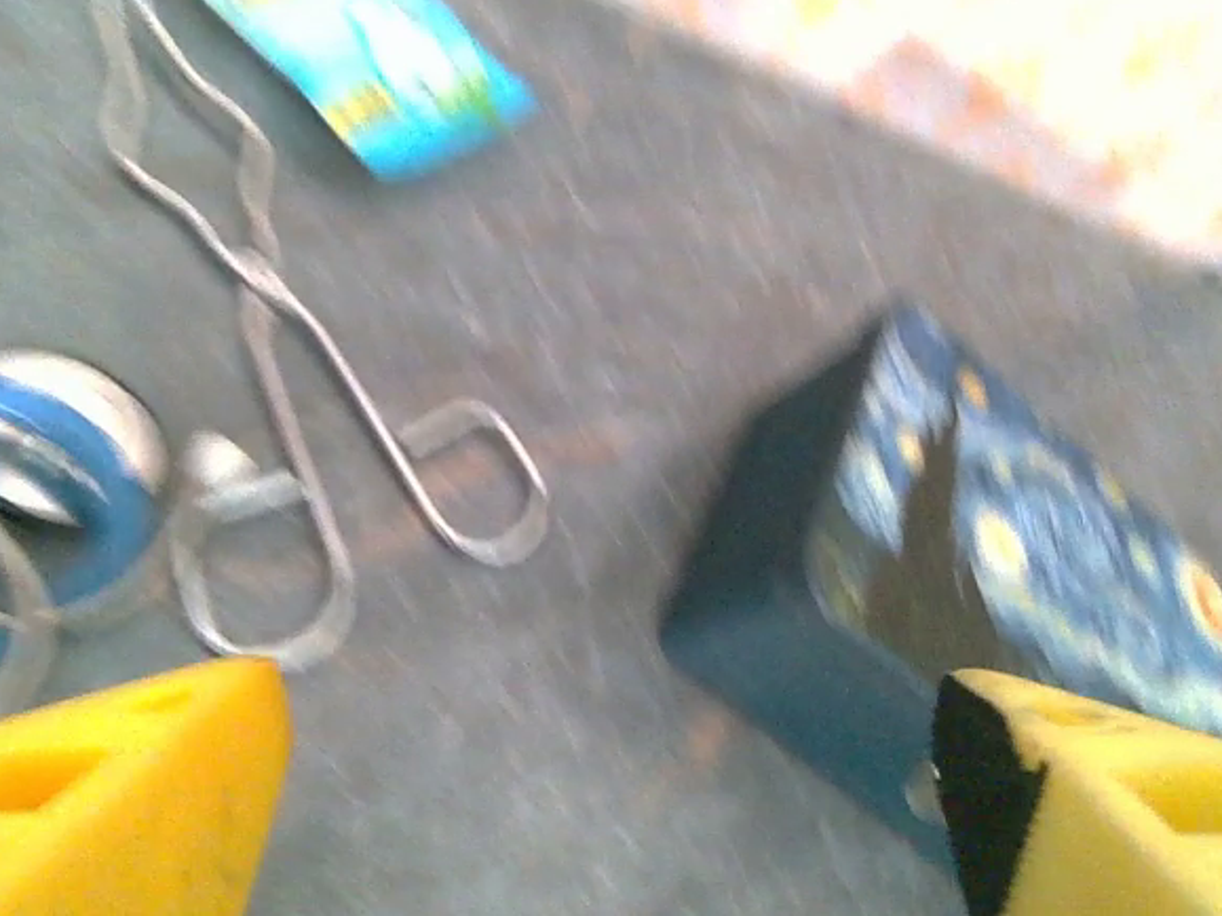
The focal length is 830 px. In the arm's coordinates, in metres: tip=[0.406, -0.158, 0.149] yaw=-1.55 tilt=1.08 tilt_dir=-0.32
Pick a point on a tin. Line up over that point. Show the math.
Tin: at (986, 579)
Where the gripper would land: (312, 812)
Offset right in the picture ~ 0.159 m
Offset up in the picture ~ 0.060 m
Picture right, in the arm's axes = (cos(yaw), sin(yaw)) = (cos(-1.55), sin(-1.55)) = (0.021, -1.000)
Picture up, in the arm's axes = (-sin(yaw), cos(yaw)) = (1.000, 0.021)
Move = offset right * picture right + offset up * picture up = 0.159 * (0.021, -1.000) + 0.060 * (1.000, 0.021) = (0.063, -0.158) m
Goal = tip + move = (0.406, -0.158) + (0.063, -0.158) = (0.469, -0.316) m
Length of the move = sqrt(0.063**2 + (-0.158)**2) = 0.170 m
Lined up before the move (within 0.02 m)? 0.170 >= 0.02, so no
